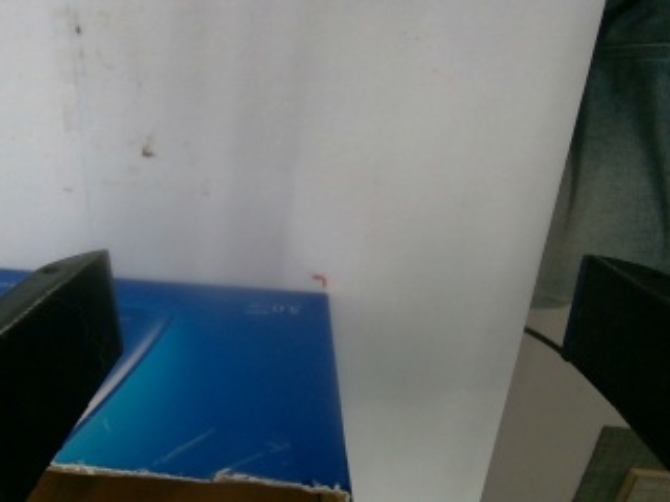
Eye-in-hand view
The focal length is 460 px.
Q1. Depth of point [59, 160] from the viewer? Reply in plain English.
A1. About 26.6 cm from the camera.

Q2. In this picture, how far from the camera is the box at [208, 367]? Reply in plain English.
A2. Its depth is about 21.1 cm.

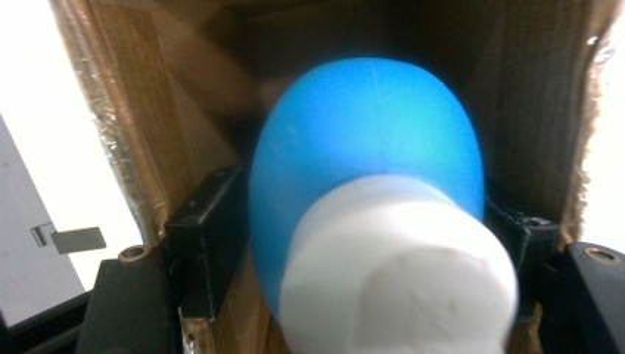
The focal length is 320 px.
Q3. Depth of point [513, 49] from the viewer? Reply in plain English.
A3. About 8.4 cm from the camera.

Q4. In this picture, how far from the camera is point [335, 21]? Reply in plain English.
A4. Its depth is about 20.3 cm.

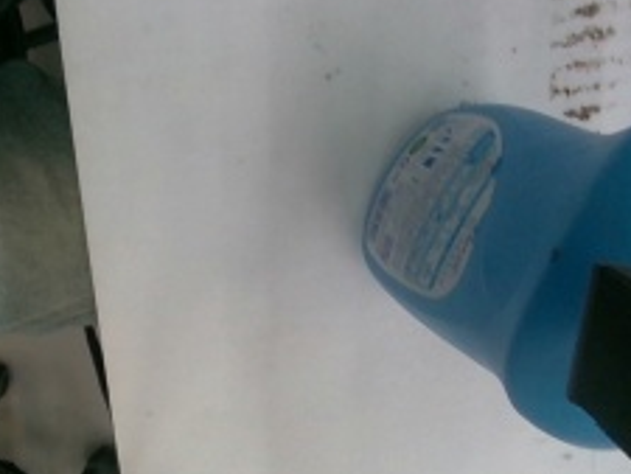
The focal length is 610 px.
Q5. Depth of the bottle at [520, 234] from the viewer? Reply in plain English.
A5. About 17.1 cm from the camera.

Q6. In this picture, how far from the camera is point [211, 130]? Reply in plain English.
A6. Its depth is about 28.1 cm.

